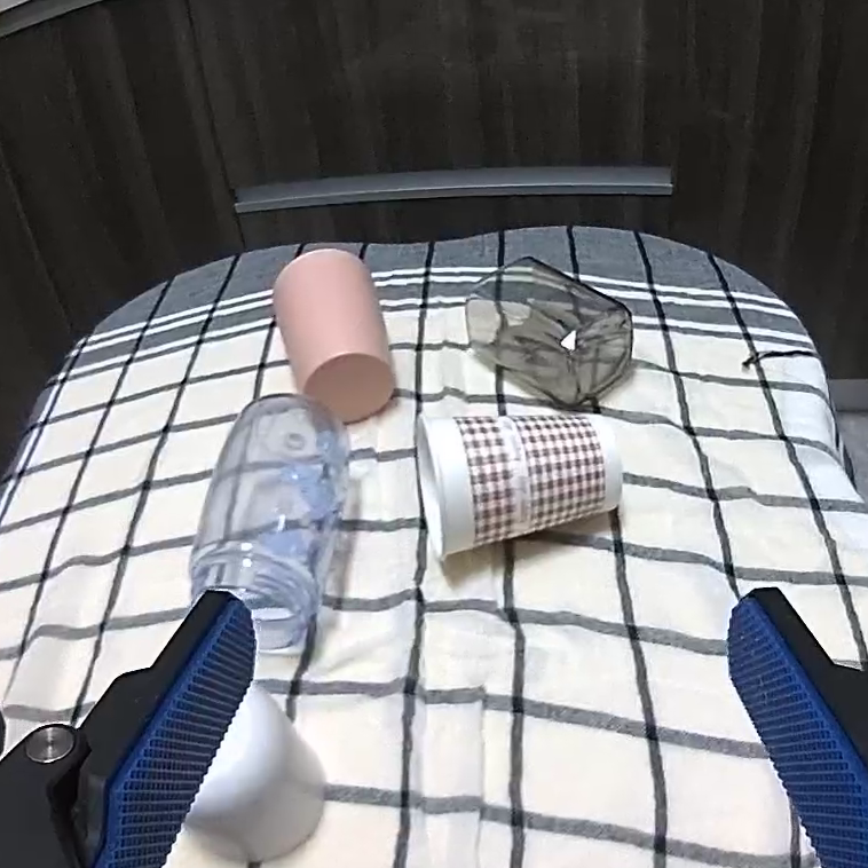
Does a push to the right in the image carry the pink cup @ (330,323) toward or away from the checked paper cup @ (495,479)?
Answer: toward
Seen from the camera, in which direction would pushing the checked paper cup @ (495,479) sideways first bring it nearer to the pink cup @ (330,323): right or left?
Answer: left
